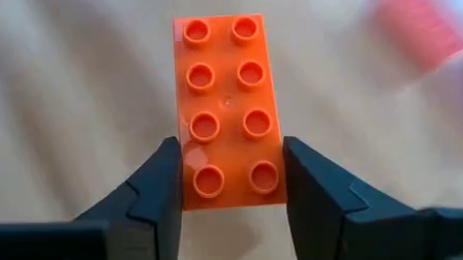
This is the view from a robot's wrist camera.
Q1. narrower than 60 mm, the orange block at [228, 131]?
(A) No (B) Yes
A1. B

Q2. How long is the orange block at [228, 131] at its longest point?
(A) 63 mm (B) 89 mm (C) 125 mm
A2. A

Q3. Camera-to-orange block at [228, 131] range?
(A) 102 mm (B) 51 mm (C) 206 mm (D) 417 mm
A3. A

